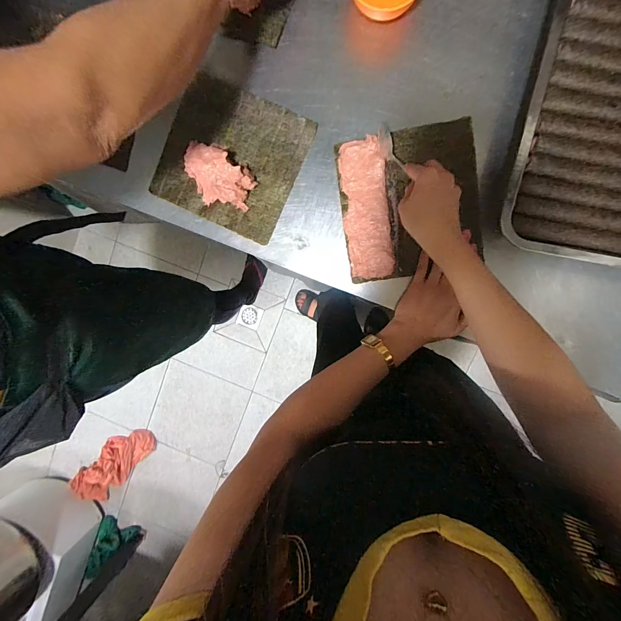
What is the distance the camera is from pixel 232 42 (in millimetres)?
430

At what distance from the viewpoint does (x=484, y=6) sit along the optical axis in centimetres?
40.1

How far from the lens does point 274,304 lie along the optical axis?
51.49 inches

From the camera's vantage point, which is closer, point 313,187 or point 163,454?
point 313,187

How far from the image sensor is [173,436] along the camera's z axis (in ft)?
4.638

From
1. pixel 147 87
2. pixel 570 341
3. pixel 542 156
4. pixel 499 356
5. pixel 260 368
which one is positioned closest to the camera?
pixel 147 87

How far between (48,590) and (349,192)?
1.880 meters

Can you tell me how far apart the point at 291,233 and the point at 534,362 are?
0.339m

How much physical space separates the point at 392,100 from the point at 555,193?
0.246m

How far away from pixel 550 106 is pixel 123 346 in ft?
2.308

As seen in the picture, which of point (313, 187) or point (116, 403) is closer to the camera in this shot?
point (313, 187)

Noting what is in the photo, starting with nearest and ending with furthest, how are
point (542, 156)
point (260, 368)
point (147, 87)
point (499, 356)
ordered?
point (147, 87), point (499, 356), point (542, 156), point (260, 368)

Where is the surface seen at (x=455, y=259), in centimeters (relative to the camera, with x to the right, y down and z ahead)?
(16.3, -5.7, 34.8)

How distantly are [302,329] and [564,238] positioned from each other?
0.996 m

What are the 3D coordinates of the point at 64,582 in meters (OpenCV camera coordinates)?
(-1.043, 1.153, 1.314)

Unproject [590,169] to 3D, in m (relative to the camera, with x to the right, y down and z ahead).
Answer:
(0.354, -0.179, 0.392)

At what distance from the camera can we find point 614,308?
43.7cm

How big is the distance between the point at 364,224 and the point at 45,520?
184.1 centimetres

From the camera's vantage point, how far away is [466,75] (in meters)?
0.416

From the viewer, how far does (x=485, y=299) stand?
33.4 centimetres

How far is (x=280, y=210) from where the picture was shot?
18.16 inches

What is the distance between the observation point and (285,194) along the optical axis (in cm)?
45.6

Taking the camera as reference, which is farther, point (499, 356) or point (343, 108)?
point (343, 108)
